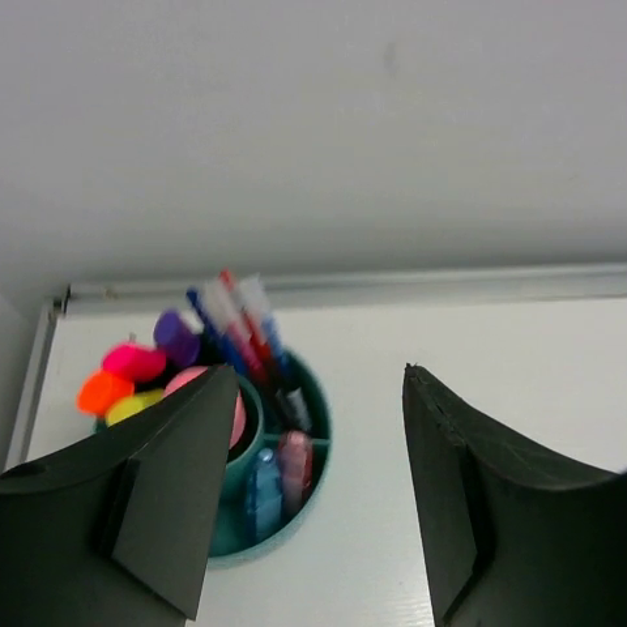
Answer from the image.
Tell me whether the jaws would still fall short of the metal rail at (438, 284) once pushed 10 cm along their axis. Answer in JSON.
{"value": true}
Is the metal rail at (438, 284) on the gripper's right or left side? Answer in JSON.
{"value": "right"}
